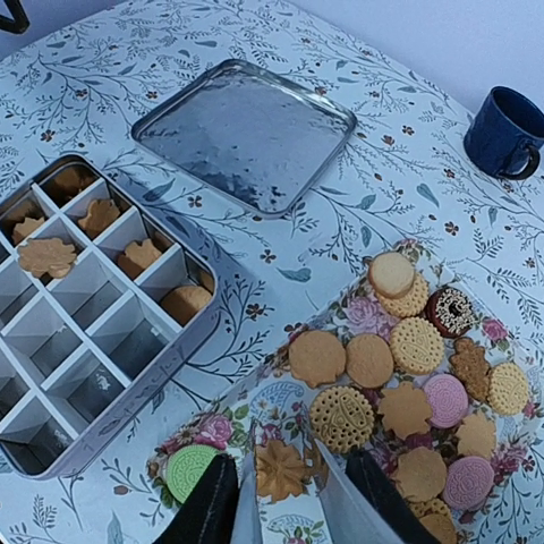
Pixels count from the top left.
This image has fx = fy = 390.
Input: Suppose the left side of the image were blacked out. Would the brown flower-shaped cookie at column 470, row 365 be hidden?
a) no
b) yes
Output: a
Input: To slide the brown flower-shaped cookie at column 470, row 365 toward the centre of the photo, which side of it should I push, left or right?
a) left
b) right
Output: b
